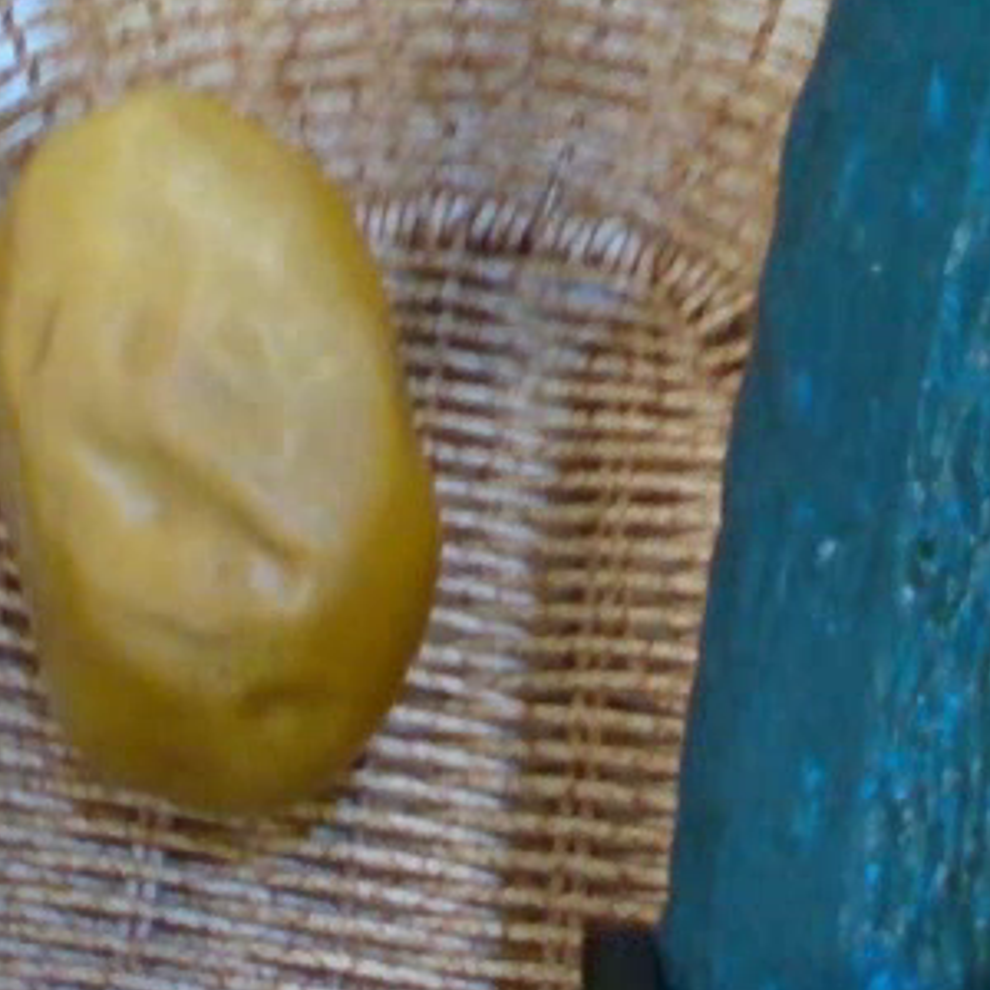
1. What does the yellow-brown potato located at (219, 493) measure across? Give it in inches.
2.0 inches
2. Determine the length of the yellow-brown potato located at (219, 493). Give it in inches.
3.5 inches
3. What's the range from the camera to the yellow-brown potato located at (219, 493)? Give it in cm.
23.3 centimeters
